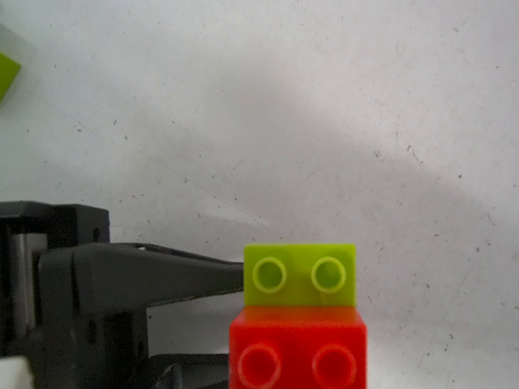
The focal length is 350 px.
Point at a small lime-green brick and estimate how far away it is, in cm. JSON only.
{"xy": [298, 273], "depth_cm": 9.9}
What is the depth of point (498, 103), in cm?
17.1
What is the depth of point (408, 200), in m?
0.173
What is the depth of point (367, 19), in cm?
17.9
